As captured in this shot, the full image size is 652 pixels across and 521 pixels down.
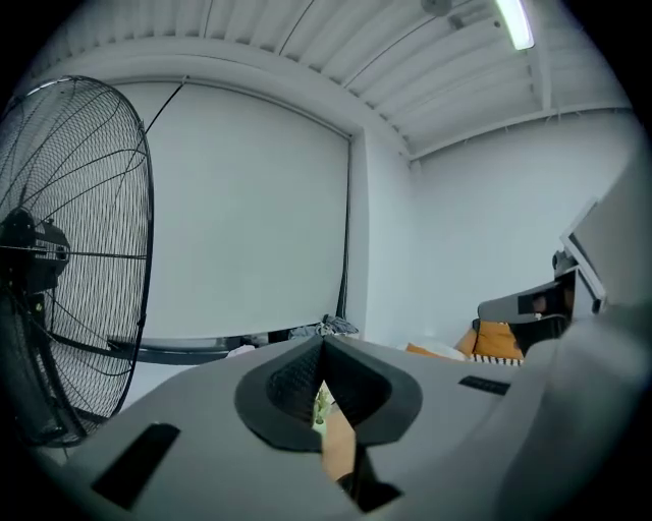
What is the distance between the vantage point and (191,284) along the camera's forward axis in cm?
63.5

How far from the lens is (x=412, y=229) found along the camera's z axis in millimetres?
1452

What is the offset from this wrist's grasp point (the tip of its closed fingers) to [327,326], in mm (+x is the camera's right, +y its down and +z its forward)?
(15, 388, 899)

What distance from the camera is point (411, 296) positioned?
1.388 m

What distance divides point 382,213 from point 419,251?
71.1 centimetres

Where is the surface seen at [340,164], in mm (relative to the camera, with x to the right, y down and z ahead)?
(148, -873, 1233)

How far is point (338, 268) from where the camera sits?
120.6 centimetres

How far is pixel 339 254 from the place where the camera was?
1.212 meters

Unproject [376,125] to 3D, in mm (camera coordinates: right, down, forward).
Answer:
(514, -1348, 1179)

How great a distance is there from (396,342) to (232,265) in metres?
1.436

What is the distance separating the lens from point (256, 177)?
32.94 inches

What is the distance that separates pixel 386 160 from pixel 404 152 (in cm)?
46.2

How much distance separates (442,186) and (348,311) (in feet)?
5.333

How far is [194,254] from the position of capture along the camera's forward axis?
2.128 ft

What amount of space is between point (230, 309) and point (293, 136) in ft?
4.180

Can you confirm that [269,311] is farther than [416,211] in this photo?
No

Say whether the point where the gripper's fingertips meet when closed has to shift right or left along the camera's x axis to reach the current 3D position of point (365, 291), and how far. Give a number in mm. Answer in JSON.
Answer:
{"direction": "right", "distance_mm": 289}

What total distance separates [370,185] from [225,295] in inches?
49.35

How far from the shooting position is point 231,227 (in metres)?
0.766

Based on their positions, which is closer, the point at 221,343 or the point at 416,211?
the point at 221,343

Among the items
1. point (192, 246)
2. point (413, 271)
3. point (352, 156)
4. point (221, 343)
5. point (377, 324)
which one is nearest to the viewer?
point (192, 246)

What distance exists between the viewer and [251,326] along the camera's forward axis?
0.817 metres

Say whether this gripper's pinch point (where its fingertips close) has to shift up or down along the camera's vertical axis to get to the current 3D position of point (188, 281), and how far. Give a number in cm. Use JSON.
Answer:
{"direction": "down", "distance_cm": 4.5}

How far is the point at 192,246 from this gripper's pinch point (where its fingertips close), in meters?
0.875

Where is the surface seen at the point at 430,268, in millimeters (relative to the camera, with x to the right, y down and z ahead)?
(1121, 65, 1438)

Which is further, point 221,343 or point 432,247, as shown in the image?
point 432,247

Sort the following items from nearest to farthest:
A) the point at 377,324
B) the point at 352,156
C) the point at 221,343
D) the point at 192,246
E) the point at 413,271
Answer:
the point at 192,246, the point at 221,343, the point at 377,324, the point at 352,156, the point at 413,271
